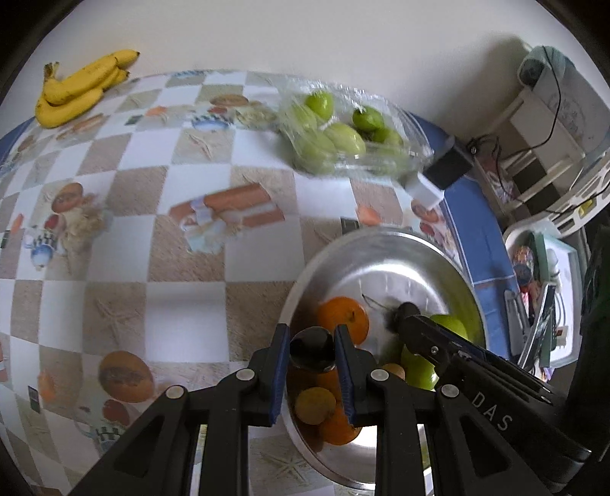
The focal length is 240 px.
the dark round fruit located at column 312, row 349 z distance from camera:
12 cm
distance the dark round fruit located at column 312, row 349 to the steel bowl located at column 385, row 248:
13 cm
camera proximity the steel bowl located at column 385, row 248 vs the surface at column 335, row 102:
the steel bowl located at column 385, row 248
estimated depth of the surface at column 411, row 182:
28 cm
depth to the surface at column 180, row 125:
21 cm
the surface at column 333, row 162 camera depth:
22 cm
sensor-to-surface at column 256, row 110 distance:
26 cm
